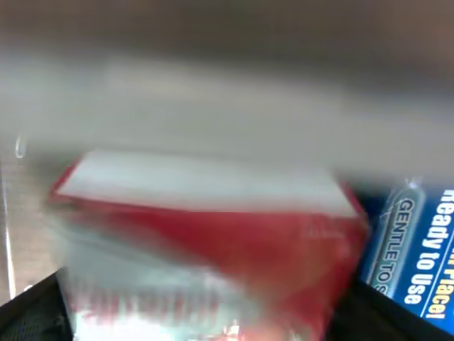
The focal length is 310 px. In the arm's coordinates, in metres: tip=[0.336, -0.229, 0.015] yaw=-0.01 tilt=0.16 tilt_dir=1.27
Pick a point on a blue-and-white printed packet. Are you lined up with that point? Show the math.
Blue-and-white printed packet: at (436, 246)
Spot straight below the gripper: (189, 280)
Error right in the image: about 0.067 m
Error up in the image: about 0.018 m
Image right, in the arm's axes = (cos(yaw), sin(yaw)) = (cos(-0.01), sin(-0.01)) = (1.000, -0.010)
Image up, in the arm's axes = (-sin(yaw), cos(yaw)) = (0.010, 1.000)
Move = error right * image right + error up * image up = 0.067 * (1.000, -0.010) + 0.018 * (0.010, 1.000) = (0.067, 0.017) m
New position = tip + move = (0.336, -0.229) + (0.067, 0.017) = (0.403, -0.212) m
Length of the move = sqrt(0.067^2 + 0.017^2) = 0.069 m
Lined up (within 0.02 m)? 0.069 >= 0.02, so no
